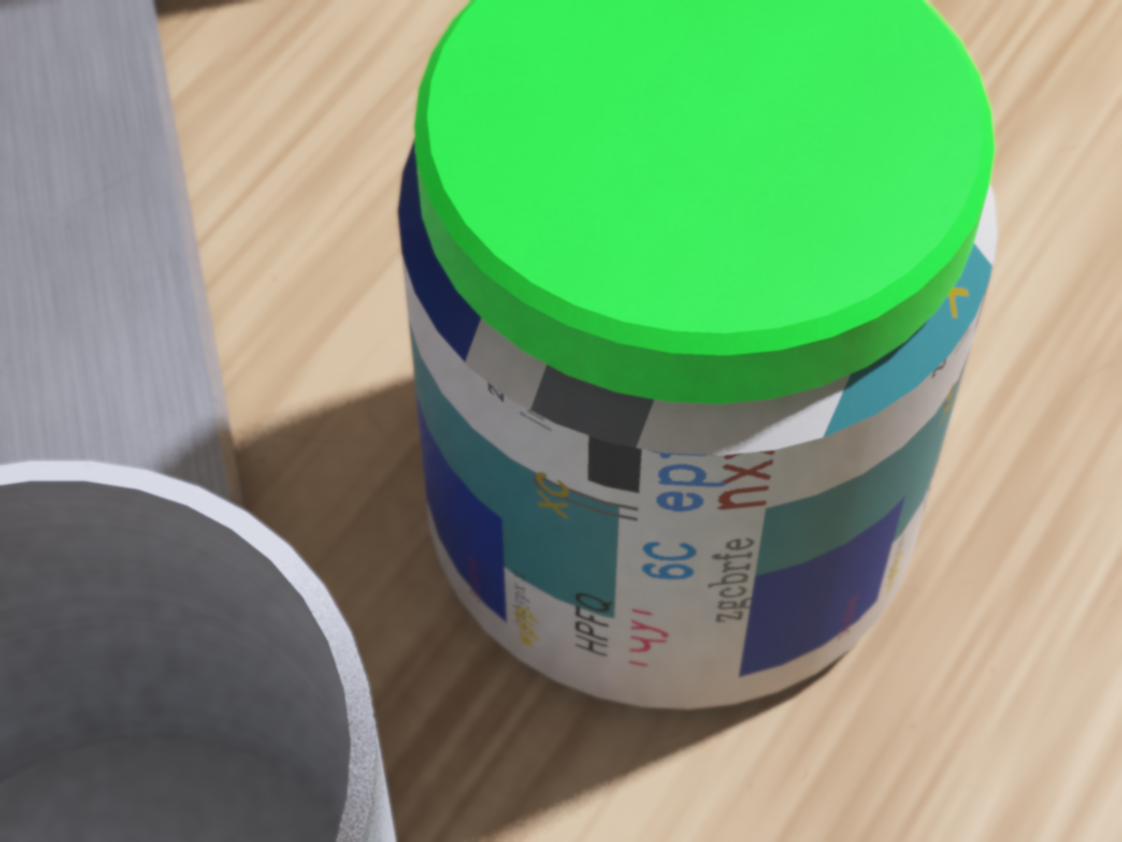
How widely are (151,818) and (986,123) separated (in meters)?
0.168

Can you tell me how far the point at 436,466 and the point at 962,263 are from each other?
0.297 feet

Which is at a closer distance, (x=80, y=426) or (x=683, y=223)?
(x=683, y=223)

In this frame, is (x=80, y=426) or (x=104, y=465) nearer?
(x=104, y=465)

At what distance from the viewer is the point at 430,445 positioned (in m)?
0.319

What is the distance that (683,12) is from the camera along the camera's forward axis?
11.38 inches

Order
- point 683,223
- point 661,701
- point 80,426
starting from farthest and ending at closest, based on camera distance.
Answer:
point 80,426
point 661,701
point 683,223

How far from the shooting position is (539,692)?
0.344 meters

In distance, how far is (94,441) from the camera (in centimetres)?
35.8

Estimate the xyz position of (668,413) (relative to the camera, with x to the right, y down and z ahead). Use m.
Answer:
(0.014, -0.001, 0.271)

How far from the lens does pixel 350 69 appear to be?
422mm

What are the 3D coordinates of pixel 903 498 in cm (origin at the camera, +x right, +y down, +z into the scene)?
(5.1, 1.2, 30.9)

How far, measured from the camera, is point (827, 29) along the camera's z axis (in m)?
0.287

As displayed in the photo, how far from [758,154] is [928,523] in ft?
0.361

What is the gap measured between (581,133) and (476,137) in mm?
14

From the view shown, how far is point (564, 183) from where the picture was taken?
0.891 ft

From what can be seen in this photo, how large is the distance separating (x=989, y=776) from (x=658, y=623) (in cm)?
6.6

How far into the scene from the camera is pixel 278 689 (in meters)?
0.302

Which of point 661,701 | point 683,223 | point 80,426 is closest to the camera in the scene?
point 683,223

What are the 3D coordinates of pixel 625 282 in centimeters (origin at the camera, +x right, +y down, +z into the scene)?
(0.8, -1.8, 26.3)

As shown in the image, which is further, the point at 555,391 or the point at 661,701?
the point at 661,701

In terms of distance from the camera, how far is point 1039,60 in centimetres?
42.4

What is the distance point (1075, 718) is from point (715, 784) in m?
0.061
